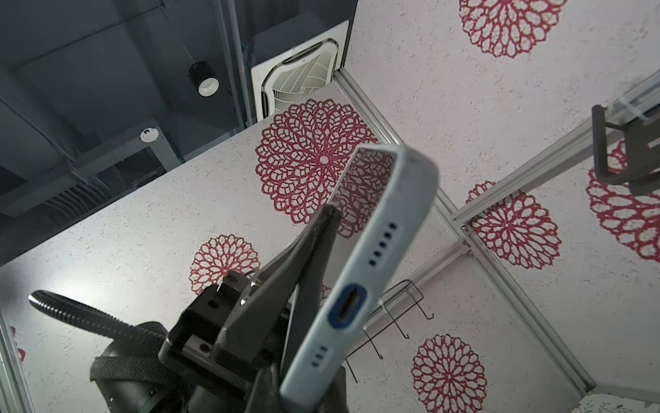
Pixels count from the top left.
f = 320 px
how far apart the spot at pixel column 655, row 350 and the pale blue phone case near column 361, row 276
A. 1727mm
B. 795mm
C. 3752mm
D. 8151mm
B.
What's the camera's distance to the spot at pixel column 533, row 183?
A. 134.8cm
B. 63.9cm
B.
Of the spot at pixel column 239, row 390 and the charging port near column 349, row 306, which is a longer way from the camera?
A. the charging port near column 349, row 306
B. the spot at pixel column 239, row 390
B.
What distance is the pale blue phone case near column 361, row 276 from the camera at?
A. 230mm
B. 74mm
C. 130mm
B.
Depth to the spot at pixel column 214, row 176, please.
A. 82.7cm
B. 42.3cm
A.
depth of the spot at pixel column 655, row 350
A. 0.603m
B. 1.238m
A.
